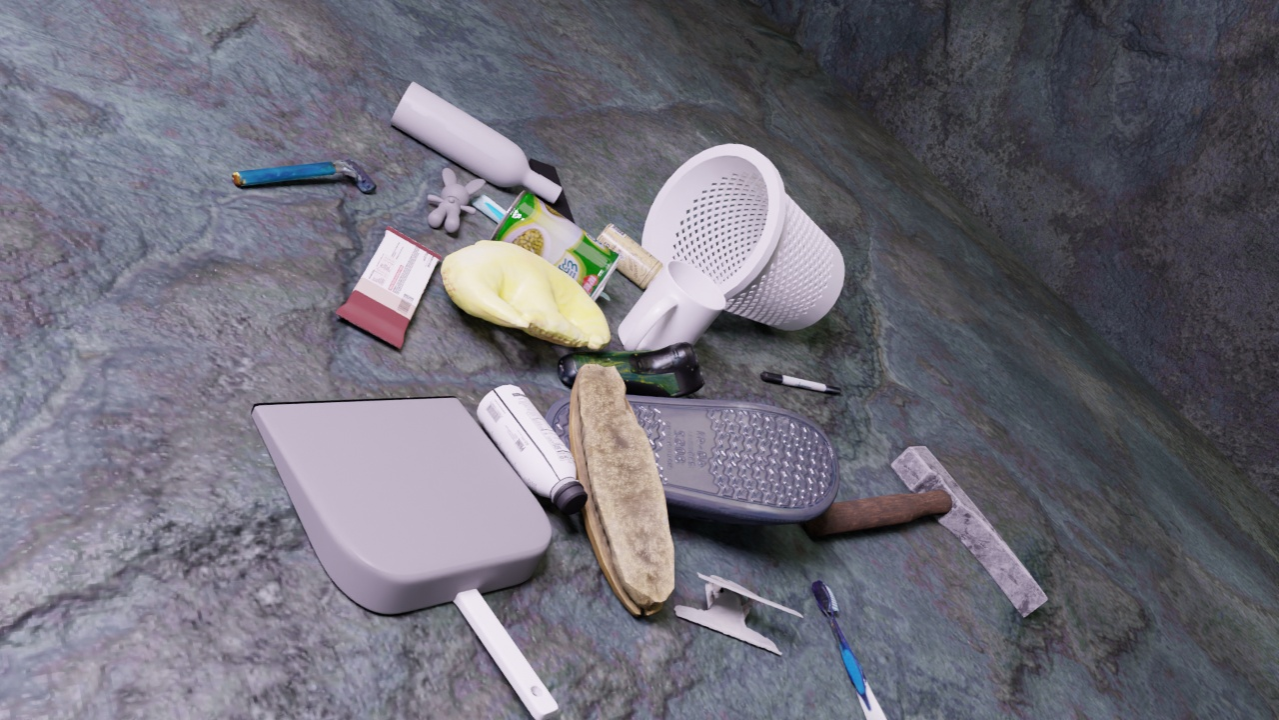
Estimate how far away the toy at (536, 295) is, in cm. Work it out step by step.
Opposite edges: (441, 264), (609, 327)
Physical size across the line of sight ≈ 16.2 cm
Apparent size = √((609 - 441)² + (327 - 264)²) = 179 px
Focal length ≈ 920 px
Depth = focal length · physical size / apparent size = 920 · 16.2 / 179 = 83.3 cm
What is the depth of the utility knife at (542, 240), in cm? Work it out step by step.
Opposite edges: (479, 197), (610, 275)
Physical size across the line of sight ≈ 16.2 cm
Apparent size = √((610 - 479)² + (275 - 197)²) = 152 px
Depth = focal length · physical size / apparent size = 920 · 16.2 / 152 = 98.1 cm
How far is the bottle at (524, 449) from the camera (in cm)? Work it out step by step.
Opposite edges: (489, 391), (580, 509)
Physical size across the line of sight ≈ 11.1 cm
Apparent size = √((580 - 489)² + (509 - 391)²) = 149 px
Depth = focal length · physical size / apparent size = 920 · 11.1 / 149 = 68.5 cm
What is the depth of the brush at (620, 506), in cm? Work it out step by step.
Opposite edges: (595, 365), (646, 615)
Physical size across the line of sight ≈ 19.0 cm
Apparent size = √((646 - 595)² + (615 - 365)²) = 255 px
Depth = focal length · physical size / apparent size = 920 · 19.0 / 255 = 68.5 cm
